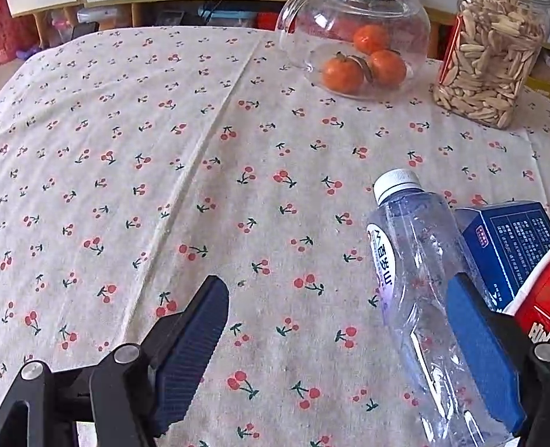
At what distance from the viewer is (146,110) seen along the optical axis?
0.320m

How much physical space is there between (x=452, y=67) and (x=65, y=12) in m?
1.196

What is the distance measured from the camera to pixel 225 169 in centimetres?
27.9

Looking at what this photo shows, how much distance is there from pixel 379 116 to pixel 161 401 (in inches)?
11.84

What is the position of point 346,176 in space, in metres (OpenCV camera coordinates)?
(0.056, -0.036, 0.274)

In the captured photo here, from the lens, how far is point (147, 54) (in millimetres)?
379

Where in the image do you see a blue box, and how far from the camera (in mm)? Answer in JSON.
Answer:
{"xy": [508, 241], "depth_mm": 188}

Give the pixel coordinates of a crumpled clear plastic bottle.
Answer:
(421, 306)

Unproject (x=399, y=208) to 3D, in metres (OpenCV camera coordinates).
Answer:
(0.074, -0.008, 0.206)

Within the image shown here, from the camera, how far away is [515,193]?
257 mm

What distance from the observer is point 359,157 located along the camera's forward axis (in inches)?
11.19

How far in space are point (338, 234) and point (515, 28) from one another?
0.227 metres

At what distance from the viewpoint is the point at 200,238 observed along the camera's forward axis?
9.69 inches

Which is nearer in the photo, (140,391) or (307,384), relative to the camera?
(140,391)

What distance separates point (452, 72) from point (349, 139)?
0.400 ft

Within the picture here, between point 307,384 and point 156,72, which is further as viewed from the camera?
point 156,72

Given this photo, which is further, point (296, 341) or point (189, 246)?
point (189, 246)

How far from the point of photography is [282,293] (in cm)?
22.5

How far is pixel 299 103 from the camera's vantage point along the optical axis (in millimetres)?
323
